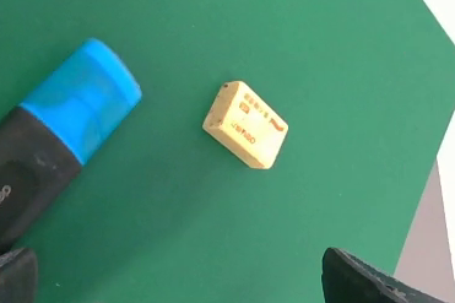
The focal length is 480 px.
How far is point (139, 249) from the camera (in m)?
0.180
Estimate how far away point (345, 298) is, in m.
0.130
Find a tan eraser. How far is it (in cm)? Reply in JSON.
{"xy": [240, 120], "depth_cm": 18.7}
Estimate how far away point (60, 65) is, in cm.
15.3
